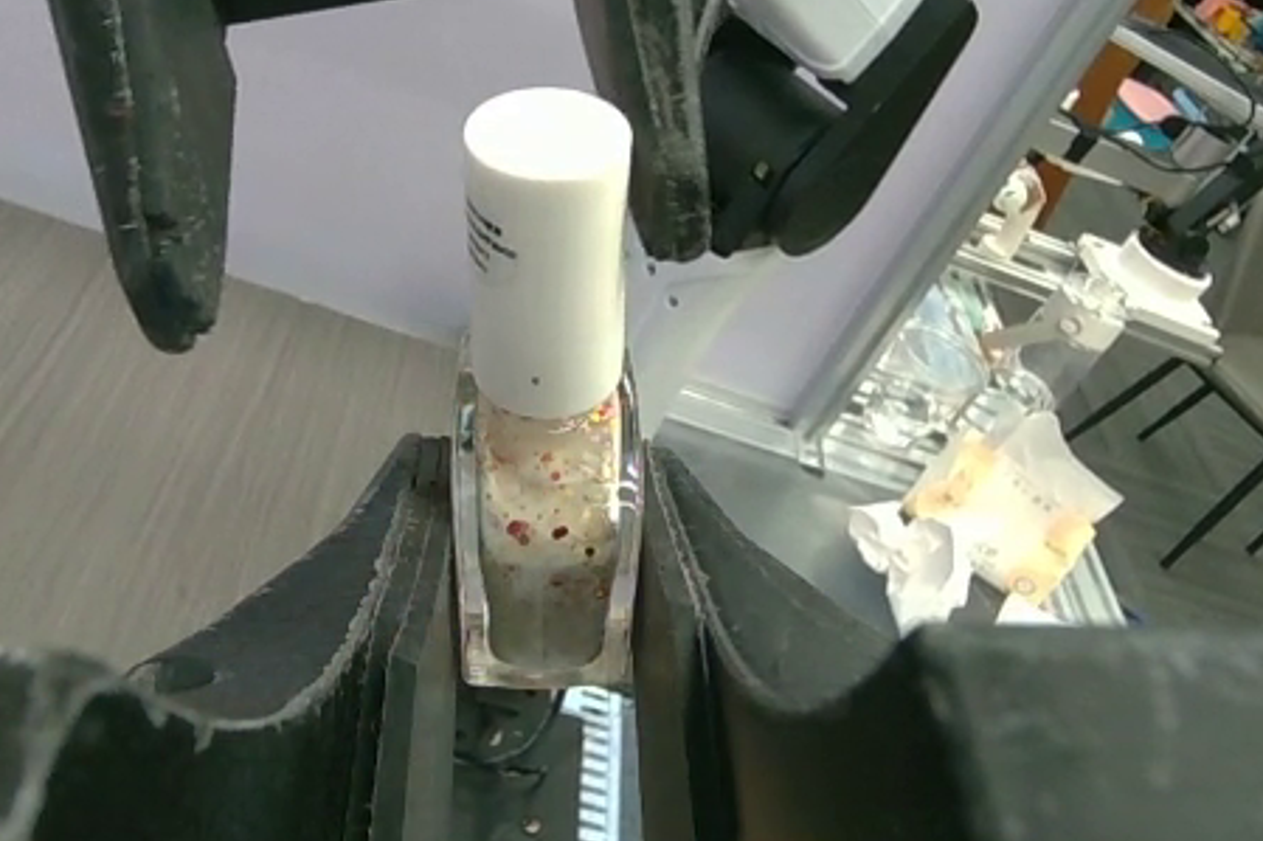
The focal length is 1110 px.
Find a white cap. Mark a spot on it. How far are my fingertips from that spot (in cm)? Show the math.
Where the fingertips would meet: pixel (542, 456), depth ≈ 14.9 cm
White cap: pixel (544, 147), depth ≈ 9.8 cm
Forward = object depth − fingertip depth = 9.8 − 14.9 = -5.1 cm
Right of the fingertips ≈ 0.1 cm
Down from the fingertips ≈ -3.4 cm
Distance = √(forward² + right² + down²) = √((-5.1)² + 0.1² + (-3.4)²) = 6.1 cm
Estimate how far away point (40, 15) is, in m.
0.80
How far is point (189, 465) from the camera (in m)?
0.71
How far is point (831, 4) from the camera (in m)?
0.39
